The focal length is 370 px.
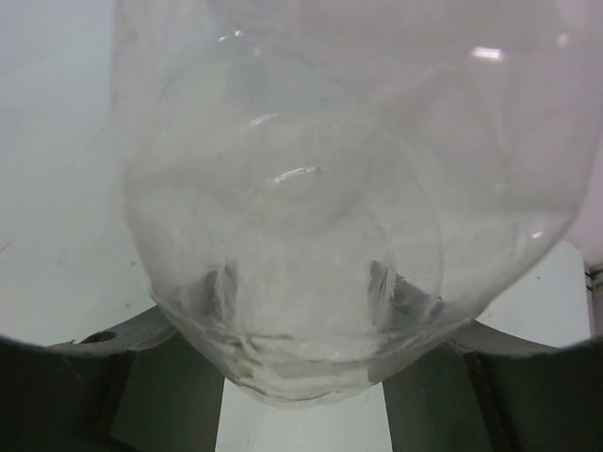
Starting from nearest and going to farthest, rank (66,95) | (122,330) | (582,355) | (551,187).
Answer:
1. (582,355)
2. (122,330)
3. (66,95)
4. (551,187)

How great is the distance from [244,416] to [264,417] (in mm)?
17

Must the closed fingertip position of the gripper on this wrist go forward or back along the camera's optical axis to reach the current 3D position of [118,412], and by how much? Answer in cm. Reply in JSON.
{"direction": "back", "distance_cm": 9.0}

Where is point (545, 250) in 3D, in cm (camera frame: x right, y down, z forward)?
(36.6, 3.4, 55.9)

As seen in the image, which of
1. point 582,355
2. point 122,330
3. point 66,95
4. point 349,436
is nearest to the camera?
point 582,355

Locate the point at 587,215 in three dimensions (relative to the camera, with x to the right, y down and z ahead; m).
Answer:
(0.443, -0.021, 0.573)

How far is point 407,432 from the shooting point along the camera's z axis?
0.095 metres

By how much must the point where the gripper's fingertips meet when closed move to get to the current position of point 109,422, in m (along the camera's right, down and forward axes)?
(-0.030, 0.014, -0.091)

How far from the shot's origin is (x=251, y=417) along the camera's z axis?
0.294 m

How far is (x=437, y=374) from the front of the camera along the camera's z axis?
0.072 m

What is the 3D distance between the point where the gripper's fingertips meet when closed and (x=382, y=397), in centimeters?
25.4

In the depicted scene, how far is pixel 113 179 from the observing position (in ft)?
1.141

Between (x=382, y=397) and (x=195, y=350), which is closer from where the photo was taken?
(x=195, y=350)

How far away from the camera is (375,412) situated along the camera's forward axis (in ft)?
1.104

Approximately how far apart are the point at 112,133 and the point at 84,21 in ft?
0.566

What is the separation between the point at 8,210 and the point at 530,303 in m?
0.597

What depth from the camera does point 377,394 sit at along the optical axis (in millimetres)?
347

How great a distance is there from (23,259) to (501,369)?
34.3cm

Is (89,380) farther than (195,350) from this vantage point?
No

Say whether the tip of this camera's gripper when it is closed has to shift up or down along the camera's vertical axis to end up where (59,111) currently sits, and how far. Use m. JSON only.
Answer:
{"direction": "up", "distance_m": 0.133}

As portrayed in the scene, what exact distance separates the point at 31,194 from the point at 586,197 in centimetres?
70.3

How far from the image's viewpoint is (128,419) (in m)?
0.063

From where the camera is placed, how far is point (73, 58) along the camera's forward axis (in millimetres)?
398

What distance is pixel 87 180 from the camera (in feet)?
1.108

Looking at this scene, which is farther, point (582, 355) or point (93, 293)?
point (93, 293)

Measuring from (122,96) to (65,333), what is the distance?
0.248 meters

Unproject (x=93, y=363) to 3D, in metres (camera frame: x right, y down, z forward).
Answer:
(-0.029, 0.018, 0.049)
